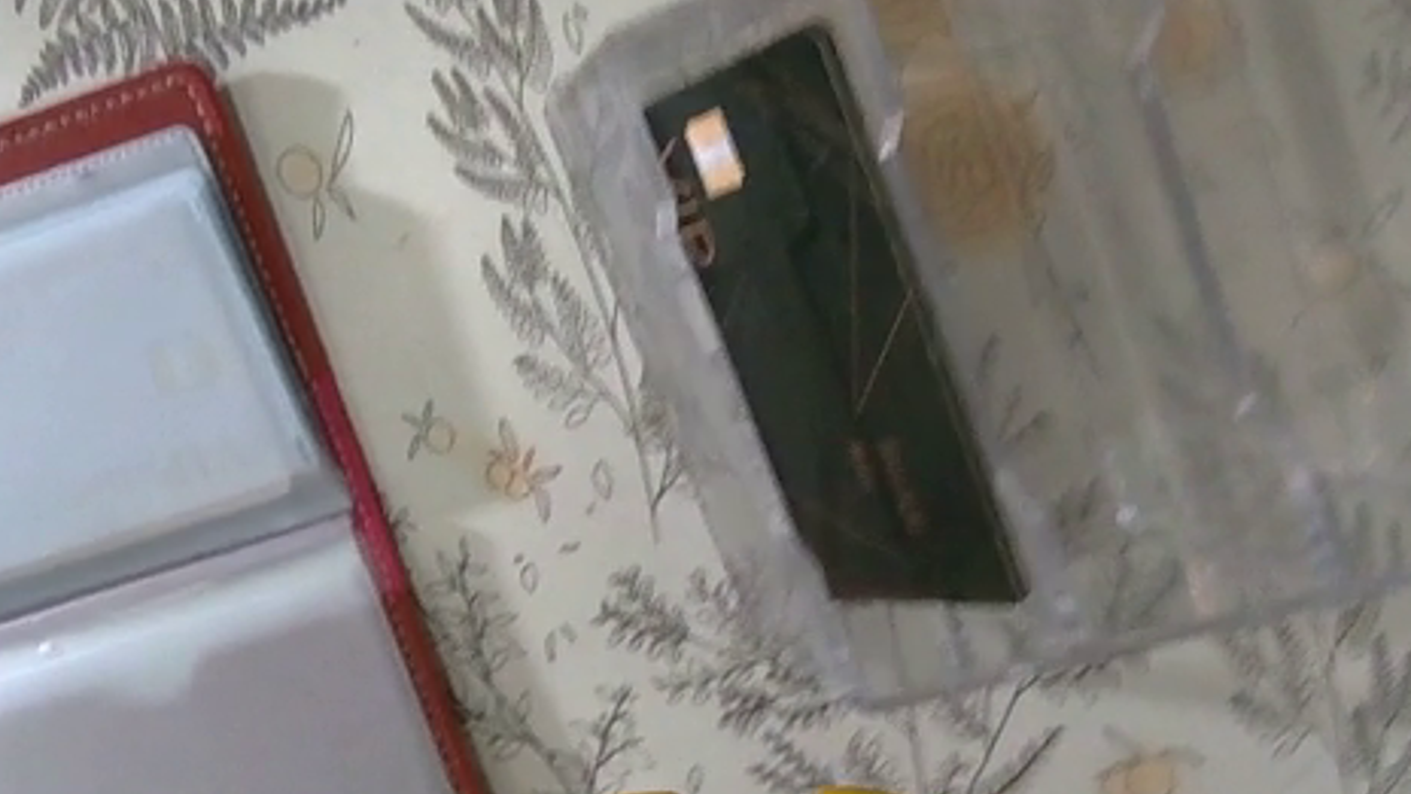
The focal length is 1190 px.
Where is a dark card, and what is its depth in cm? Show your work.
Position in the image: (792, 235)
Edges: (731, 65), (921, 598)
Size in pixels = √((921 − 731)² + (598 − 65)²) = 566 px
Actual size ≈ 8.3 cm
Depth = focal length × actual size / size in pixels = 1190 × 8.3 / 566 = 17.5 cm
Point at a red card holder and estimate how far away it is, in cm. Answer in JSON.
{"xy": [53, 433], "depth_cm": 20.6}
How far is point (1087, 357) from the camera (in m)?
0.206
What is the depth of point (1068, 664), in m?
0.218
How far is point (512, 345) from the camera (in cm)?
21.2
